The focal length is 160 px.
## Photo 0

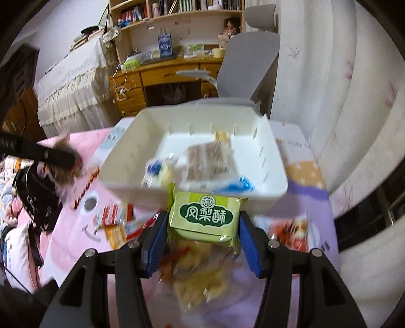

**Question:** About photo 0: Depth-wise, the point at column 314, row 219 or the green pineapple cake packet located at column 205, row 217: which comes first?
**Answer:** green pineapple cake packet located at column 205, row 217

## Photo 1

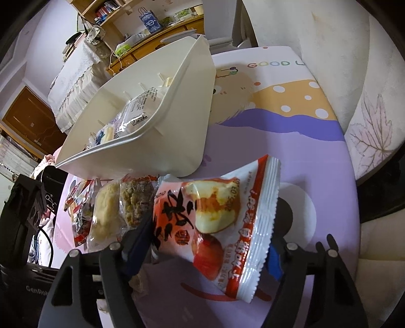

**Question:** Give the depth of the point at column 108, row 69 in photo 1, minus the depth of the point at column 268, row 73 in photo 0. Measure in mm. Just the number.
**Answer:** 462

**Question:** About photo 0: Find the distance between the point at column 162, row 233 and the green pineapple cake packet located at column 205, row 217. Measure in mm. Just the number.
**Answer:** 32

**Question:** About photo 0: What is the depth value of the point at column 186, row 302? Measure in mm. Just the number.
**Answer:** 152

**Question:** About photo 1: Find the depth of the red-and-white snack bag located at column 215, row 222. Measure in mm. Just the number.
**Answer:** 81

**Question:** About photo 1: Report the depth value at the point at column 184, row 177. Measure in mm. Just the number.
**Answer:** 171

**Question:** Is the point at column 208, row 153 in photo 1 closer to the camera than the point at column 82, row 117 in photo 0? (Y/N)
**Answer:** Y

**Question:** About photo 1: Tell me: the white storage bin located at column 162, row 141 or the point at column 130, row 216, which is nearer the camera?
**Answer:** white storage bin located at column 162, row 141

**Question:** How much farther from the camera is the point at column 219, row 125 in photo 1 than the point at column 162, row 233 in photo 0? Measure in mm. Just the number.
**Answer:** 91

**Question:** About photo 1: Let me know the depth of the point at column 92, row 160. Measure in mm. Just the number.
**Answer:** 145

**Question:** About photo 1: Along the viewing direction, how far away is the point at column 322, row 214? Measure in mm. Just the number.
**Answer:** 101

